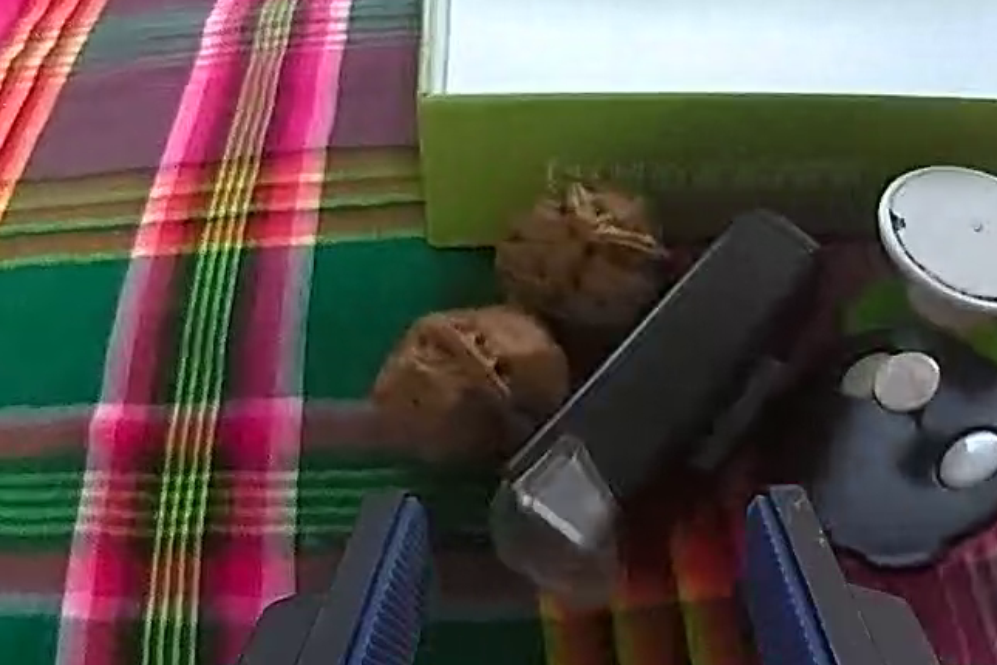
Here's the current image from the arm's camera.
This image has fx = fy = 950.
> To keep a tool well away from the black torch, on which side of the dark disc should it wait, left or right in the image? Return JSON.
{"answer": "right"}
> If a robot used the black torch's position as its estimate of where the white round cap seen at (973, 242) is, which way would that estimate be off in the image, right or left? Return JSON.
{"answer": "left"}
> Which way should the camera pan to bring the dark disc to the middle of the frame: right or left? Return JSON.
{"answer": "right"}
